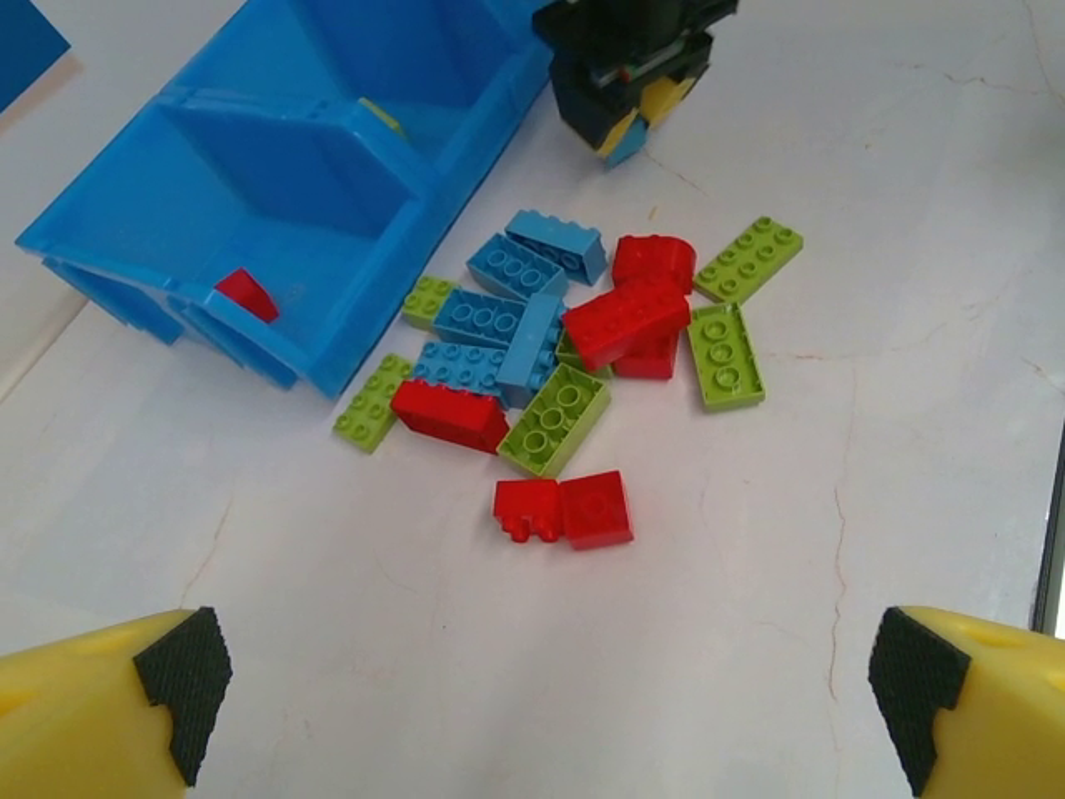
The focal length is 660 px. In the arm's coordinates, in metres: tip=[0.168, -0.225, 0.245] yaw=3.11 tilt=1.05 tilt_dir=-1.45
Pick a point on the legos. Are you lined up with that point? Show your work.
Legos: pixel (566, 342)
Going straight down, the gripper lands at: (690, 759)
Gap right in the image ~ -0.040 m
Gap up in the image ~ 0.215 m
Image right, in the arm's axes = (cos(yaw), sin(yaw)) = (cos(3.11), sin(3.11)) = (-1.000, 0.032)
Image up, in the arm's axes = (-sin(yaw), cos(yaw)) = (-0.032, -1.000)
Move = gap right * image right + gap up * image up = -0.040 * (-1.000, 0.032) + 0.215 * (-0.032, -1.000) = (0.033, -0.216) m
Target = tip + move = (0.168, -0.225) + (0.033, -0.216) = (0.201, -0.441) m
Distance to move = sqrt(0.033**2 + (-0.216)**2) = 0.219 m
Lined up (within 0.02 m)? 0.219 >= 0.02, so no
